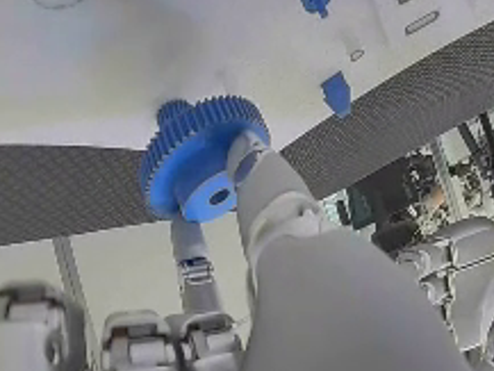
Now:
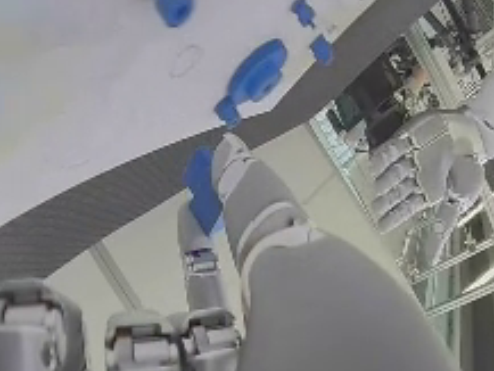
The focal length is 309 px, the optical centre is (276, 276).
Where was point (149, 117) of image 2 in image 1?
[19, 73]
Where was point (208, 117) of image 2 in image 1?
[149, 126]
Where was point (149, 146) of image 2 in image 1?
[41, 132]
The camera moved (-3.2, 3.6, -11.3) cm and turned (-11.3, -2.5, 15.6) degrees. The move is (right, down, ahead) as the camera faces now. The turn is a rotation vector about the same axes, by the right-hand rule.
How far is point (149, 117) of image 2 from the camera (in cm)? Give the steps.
Match in image 1: (19, 73)
Lens distortion: too large to triangulate
Estimated depth ≈ 19.9 cm
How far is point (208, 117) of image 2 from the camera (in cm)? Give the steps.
Match in image 1: (149, 126)
Lens distortion: too large to triangulate
Estimated depth ≈ 28.5 cm
